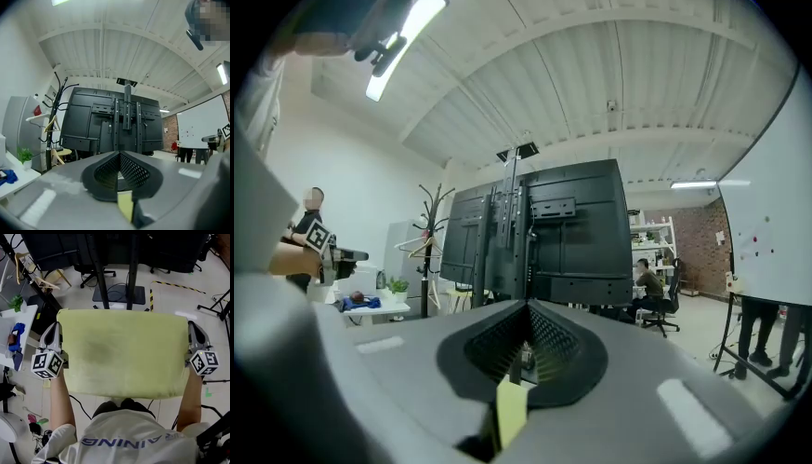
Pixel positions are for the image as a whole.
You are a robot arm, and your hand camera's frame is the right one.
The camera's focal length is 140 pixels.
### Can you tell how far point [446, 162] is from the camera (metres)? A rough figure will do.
Somewhere near 2.41 m.

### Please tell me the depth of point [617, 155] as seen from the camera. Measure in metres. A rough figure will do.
Depth: 1.93 m.

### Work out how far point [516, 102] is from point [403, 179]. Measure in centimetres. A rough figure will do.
Somewhere around 192 cm.

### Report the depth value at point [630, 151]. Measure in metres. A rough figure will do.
About 1.76 m from the camera.

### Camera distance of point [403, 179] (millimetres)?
Approximately 1709 mm.

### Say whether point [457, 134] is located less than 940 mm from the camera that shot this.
No

